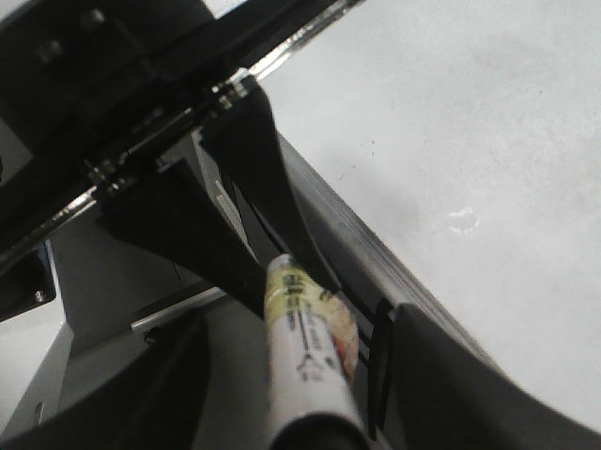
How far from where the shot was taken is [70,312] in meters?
0.390

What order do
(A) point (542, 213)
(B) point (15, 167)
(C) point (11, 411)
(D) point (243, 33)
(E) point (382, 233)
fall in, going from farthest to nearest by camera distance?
(C) point (11, 411) > (E) point (382, 233) > (A) point (542, 213) > (B) point (15, 167) > (D) point (243, 33)

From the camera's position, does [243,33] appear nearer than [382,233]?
Yes

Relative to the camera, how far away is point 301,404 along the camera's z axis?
8.4cm

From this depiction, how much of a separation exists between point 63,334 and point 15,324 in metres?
0.035

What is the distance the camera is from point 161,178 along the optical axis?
0.149 metres

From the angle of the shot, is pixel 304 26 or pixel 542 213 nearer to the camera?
pixel 304 26

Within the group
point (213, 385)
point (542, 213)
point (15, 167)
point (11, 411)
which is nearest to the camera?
point (15, 167)

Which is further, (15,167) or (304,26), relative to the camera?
(15,167)

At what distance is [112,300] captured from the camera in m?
1.169

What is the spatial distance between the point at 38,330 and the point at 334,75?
299 millimetres

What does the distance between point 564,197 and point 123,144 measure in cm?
18.7

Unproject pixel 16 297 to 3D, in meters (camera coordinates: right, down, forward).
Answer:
(-0.228, 0.066, 0.369)

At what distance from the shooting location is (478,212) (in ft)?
0.776

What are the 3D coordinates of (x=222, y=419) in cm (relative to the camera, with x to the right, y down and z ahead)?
(-19.9, 49.7, 112.3)

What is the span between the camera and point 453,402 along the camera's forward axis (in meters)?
0.078

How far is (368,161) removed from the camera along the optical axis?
0.296 metres

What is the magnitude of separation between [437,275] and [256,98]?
0.149m

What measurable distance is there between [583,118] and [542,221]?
0.164ft

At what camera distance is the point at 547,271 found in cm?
20.9

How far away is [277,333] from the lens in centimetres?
11.3

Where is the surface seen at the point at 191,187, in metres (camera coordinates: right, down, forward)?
(-0.038, -0.009, 0.154)

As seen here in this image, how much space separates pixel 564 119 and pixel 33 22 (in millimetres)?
215
